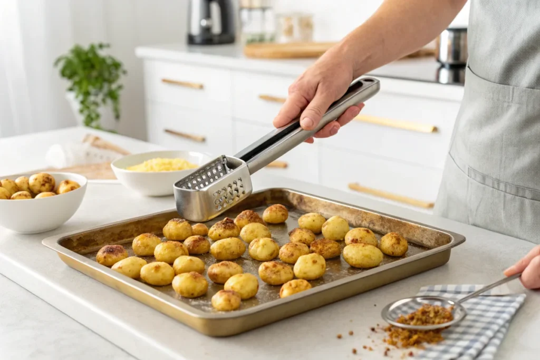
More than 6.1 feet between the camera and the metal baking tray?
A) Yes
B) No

B

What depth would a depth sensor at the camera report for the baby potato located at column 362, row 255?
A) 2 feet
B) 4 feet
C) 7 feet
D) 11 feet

B

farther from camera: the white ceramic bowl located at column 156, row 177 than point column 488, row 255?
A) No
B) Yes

B

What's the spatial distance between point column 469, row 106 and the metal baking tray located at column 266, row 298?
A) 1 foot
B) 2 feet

B

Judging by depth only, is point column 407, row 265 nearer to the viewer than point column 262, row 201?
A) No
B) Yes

B

